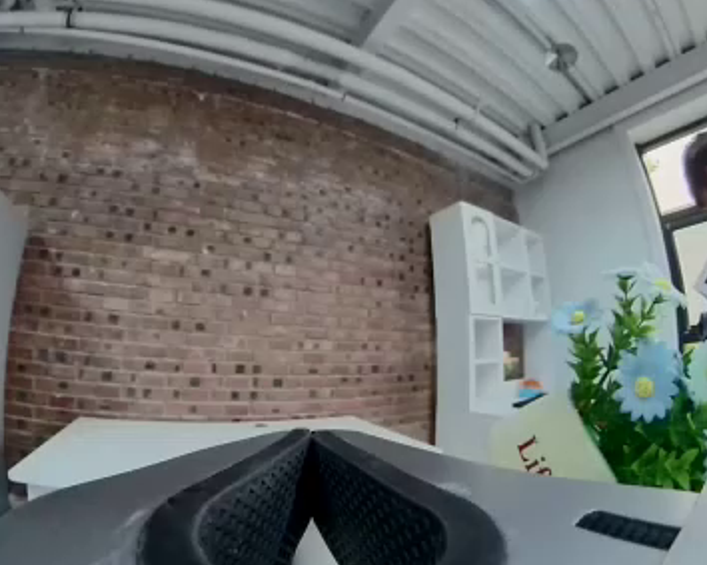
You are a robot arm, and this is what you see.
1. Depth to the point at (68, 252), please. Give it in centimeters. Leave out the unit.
90.1
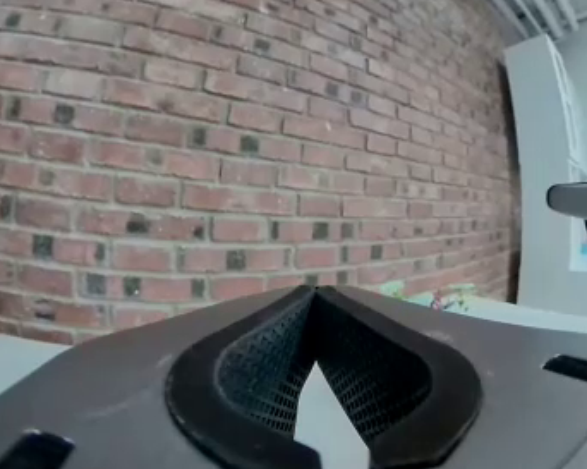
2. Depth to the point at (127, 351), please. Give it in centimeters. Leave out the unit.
6.9
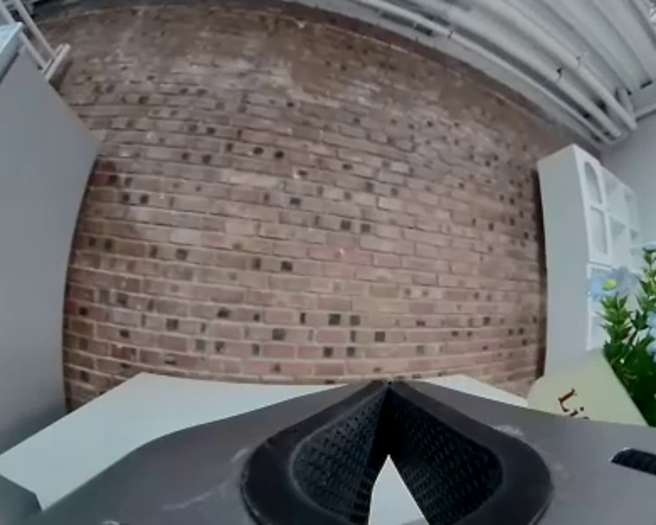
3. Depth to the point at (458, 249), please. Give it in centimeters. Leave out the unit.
102.5
